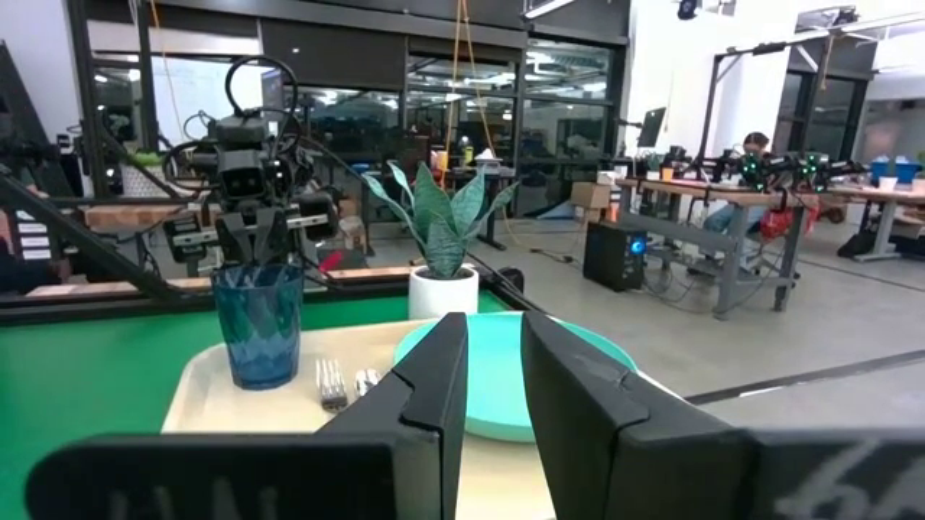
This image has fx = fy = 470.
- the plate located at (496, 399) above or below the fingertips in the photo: Below
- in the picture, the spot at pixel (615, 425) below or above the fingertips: Below
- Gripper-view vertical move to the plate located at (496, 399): Down
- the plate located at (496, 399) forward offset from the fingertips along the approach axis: 296mm
